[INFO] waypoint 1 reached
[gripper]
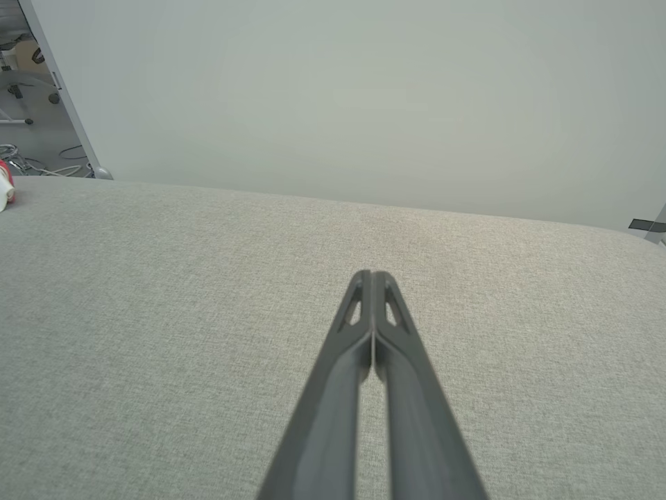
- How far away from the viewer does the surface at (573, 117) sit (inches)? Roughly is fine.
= 20
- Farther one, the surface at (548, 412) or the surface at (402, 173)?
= surface at (402, 173)
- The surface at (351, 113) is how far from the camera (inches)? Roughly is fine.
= 24
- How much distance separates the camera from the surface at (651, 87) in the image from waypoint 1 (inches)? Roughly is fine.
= 17
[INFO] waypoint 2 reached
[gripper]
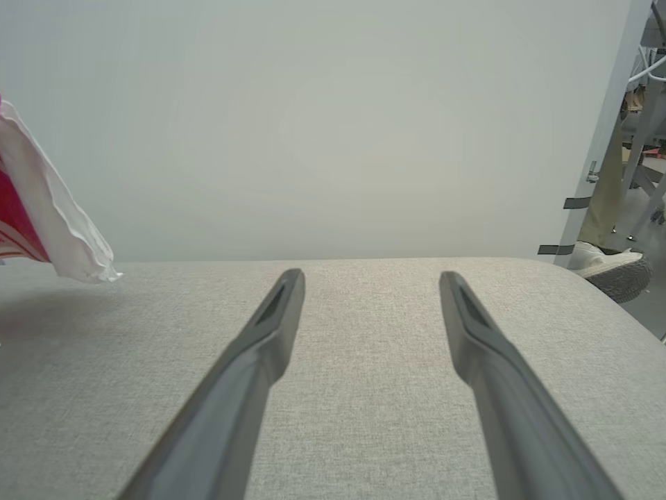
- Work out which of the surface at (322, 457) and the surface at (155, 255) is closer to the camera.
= surface at (322, 457)
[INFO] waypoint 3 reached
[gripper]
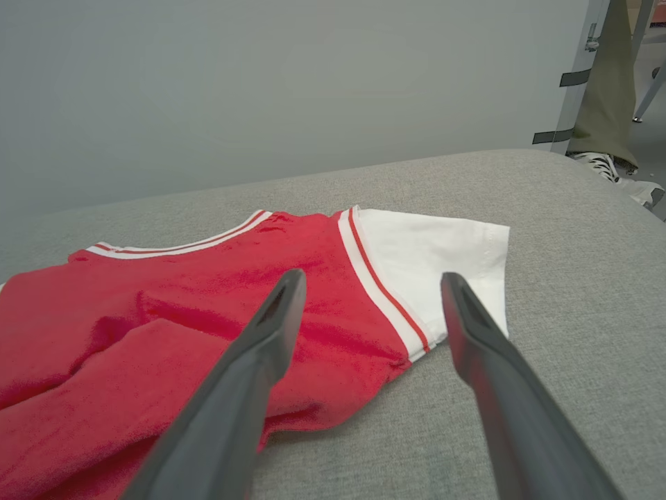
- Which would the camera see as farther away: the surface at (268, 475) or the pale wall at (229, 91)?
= pale wall at (229, 91)
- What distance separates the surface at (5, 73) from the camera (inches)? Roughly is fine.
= 18
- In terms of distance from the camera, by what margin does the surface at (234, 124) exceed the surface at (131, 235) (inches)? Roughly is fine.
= 7
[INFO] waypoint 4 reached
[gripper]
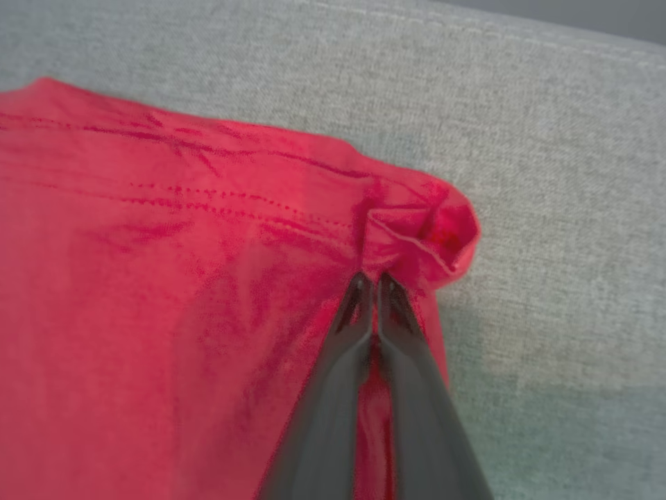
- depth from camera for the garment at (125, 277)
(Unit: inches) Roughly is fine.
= 4
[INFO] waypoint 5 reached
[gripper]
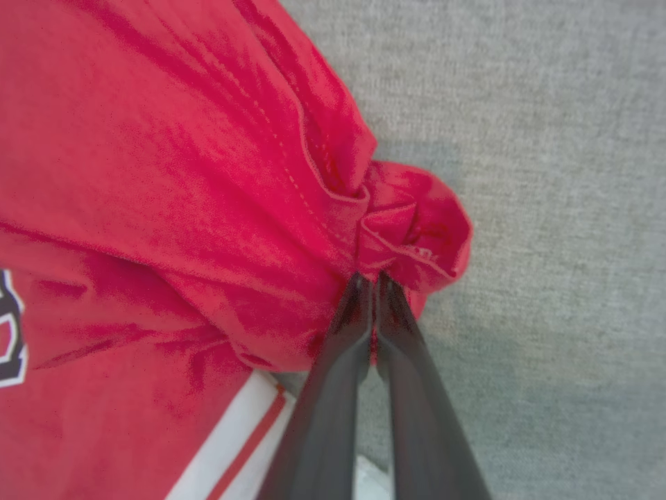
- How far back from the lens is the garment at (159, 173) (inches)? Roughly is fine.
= 4
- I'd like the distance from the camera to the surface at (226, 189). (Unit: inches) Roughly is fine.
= 4
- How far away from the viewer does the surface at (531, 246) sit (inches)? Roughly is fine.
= 4
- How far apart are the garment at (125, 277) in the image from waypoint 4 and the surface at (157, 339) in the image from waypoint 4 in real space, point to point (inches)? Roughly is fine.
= 1
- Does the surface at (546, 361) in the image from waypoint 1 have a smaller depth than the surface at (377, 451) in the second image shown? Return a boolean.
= False
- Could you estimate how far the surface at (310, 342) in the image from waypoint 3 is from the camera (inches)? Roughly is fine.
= 8
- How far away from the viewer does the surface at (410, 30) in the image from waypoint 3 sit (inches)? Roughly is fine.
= 18
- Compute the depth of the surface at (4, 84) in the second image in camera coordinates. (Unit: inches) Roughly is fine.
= 23
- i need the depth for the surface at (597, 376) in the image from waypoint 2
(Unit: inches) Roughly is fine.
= 10
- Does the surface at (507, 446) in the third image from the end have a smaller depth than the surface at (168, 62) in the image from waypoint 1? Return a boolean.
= True
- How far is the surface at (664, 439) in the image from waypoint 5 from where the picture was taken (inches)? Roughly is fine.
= 4
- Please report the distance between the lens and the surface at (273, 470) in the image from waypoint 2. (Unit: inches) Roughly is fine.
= 8
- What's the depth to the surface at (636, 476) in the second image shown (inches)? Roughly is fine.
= 7
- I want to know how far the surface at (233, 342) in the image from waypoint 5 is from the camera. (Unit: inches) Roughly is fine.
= 4
